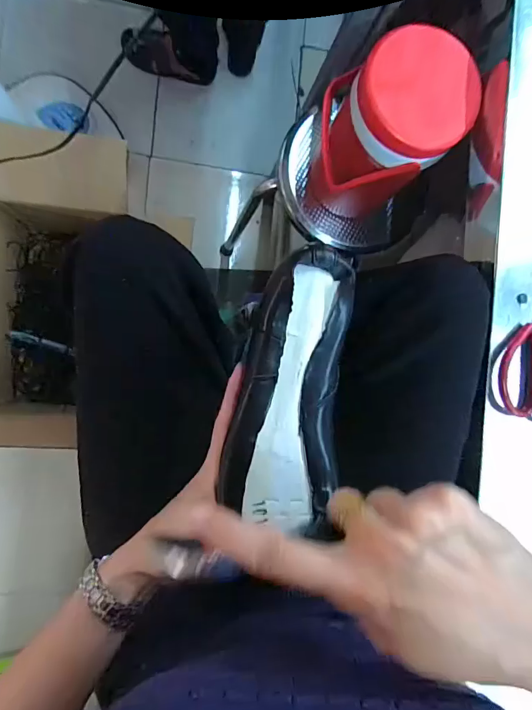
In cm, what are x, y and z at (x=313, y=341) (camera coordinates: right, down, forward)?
(3.3, -0.9, 28.2)

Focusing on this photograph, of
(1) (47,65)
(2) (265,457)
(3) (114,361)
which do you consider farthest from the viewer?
(1) (47,65)

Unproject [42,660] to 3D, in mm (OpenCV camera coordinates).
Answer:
(-145, 198, 264)

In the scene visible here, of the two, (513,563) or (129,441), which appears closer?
(513,563)

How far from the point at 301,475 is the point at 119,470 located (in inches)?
9.04

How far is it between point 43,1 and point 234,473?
126.4 centimetres

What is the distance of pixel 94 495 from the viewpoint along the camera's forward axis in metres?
0.412

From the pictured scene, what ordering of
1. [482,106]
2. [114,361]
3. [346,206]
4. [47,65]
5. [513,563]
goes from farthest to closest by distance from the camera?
[47,65] → [346,206] → [482,106] → [114,361] → [513,563]

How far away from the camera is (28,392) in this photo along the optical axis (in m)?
1.063

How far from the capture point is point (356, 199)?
68.5 centimetres

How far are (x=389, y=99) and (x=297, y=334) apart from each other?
337 mm

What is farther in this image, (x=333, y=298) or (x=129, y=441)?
(x=129, y=441)

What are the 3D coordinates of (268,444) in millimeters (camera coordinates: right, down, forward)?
(2, 60, 272)

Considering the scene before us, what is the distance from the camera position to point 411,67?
0.449 metres

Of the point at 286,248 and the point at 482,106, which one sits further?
the point at 286,248

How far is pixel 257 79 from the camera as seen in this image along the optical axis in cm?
114.2

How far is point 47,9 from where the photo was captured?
98.3 cm

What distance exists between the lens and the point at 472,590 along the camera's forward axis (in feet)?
0.543

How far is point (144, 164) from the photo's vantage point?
110.8 cm

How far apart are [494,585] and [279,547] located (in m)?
0.090

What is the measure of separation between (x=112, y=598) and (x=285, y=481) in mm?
139

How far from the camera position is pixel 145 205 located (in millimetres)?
1120

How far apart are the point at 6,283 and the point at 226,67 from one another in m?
0.819
